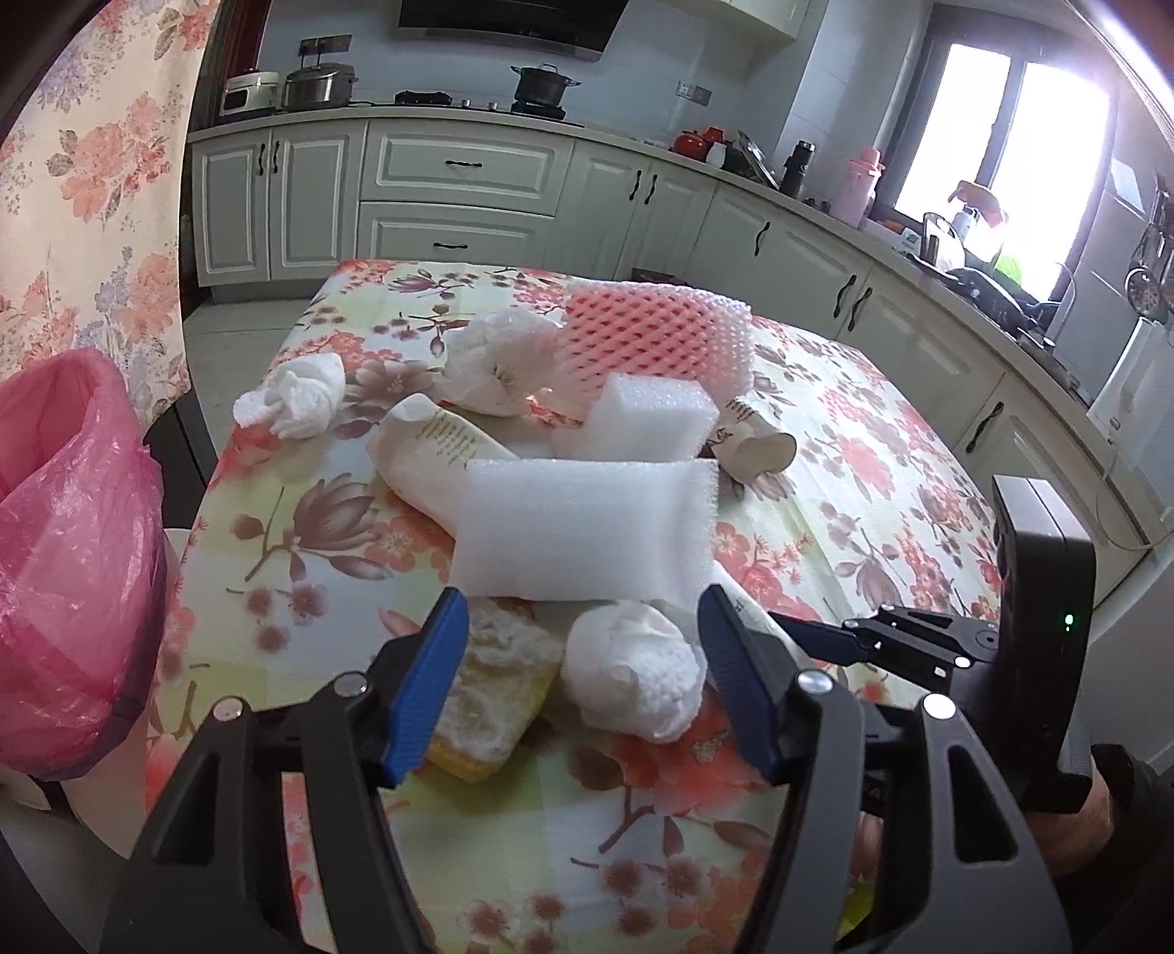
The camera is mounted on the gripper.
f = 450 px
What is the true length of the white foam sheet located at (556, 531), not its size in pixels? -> 9 centimeters.
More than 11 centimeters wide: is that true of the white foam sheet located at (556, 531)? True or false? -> False.
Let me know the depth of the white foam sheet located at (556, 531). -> 15 centimeters.
